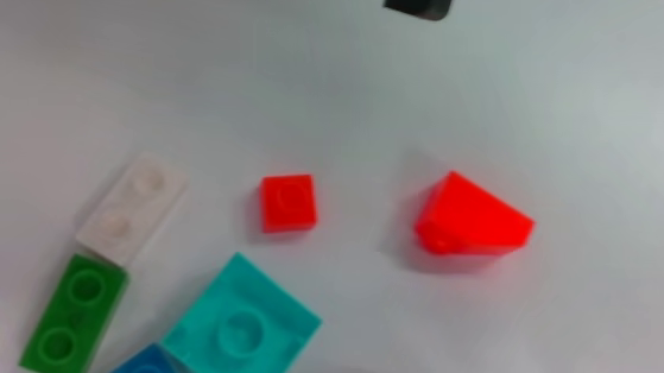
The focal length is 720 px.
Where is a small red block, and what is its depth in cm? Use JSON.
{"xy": [288, 203], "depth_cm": 22.2}
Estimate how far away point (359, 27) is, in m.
0.258
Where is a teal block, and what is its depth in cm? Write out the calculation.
Position in the image: (240, 339)
Edges: (197, 299), (286, 370)
Span in the image = √((286 − 197)² + (370 − 299)²) = 114 px
Physical span ≈ 3.2 cm
Depth = focal length × physical span / span in the image = 720 × 3.2 / 114 = 20.2 cm
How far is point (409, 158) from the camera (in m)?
0.244
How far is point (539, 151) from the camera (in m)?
0.259
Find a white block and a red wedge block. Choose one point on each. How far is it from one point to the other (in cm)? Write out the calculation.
White block: pixel (132, 208), depth ≈ 21.2 cm
Red wedge block: pixel (474, 219), depth ≈ 22.9 cm
Offset across the image ≈ 10.2 cm
Depth offset = 22.9 − 21.2 = 1.7 cm
Total distance = √(offset across the image² + depth offset²) = √(10.2² + 1.7²) = 10.3 cm
